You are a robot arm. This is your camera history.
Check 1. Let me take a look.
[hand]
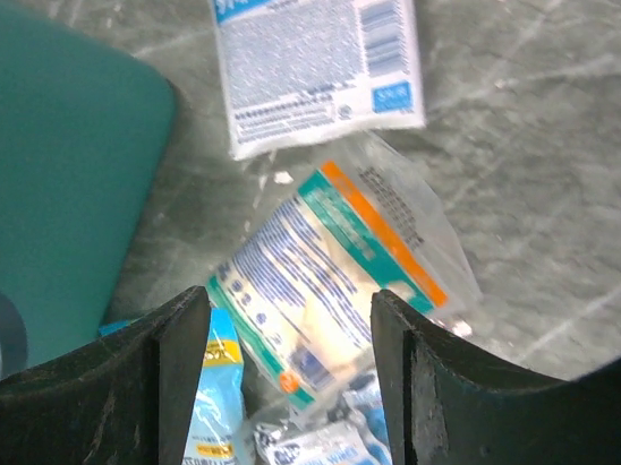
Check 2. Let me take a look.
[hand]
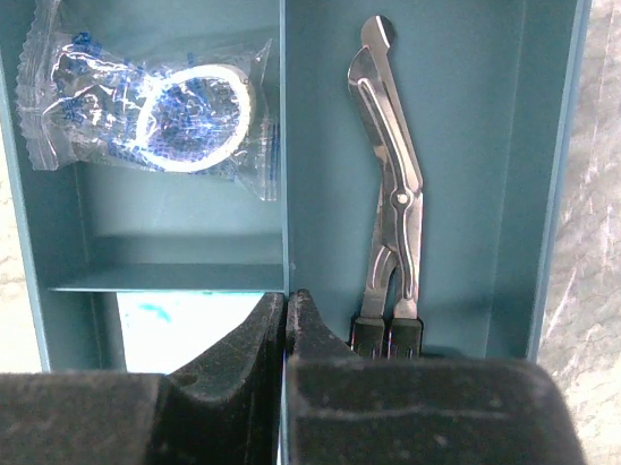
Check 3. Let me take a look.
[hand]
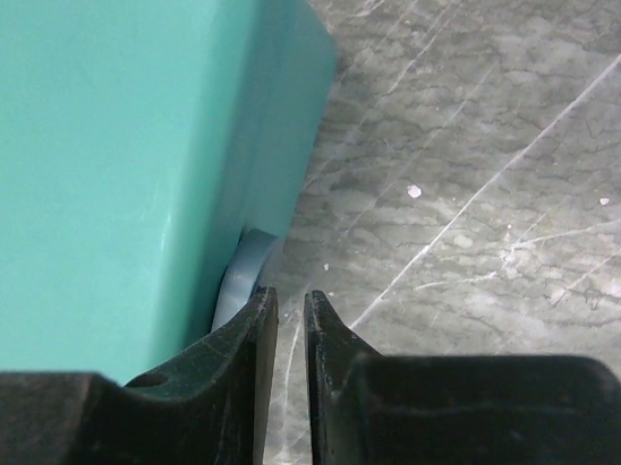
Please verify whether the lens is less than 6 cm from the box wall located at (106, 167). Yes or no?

No.

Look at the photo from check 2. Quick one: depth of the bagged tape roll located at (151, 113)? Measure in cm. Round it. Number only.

13

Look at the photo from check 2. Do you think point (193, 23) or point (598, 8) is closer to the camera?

point (193, 23)

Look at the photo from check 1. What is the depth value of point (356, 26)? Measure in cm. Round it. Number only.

18

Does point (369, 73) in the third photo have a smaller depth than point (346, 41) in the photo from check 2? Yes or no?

No.

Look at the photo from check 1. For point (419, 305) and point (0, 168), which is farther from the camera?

point (419, 305)

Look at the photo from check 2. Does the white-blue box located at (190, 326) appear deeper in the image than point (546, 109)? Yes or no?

Yes.

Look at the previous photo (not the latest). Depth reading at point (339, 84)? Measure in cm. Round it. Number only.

14

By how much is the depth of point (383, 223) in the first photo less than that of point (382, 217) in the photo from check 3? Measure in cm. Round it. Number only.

6

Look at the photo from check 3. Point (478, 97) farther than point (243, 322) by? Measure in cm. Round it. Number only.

12

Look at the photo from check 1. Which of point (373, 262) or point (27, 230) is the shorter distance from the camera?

point (27, 230)

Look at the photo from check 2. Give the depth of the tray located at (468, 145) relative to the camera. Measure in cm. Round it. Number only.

15

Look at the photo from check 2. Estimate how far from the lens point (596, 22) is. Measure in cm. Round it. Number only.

17

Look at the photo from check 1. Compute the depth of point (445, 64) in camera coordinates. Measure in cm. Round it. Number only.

20

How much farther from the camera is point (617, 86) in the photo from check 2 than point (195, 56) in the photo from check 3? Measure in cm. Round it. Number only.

8

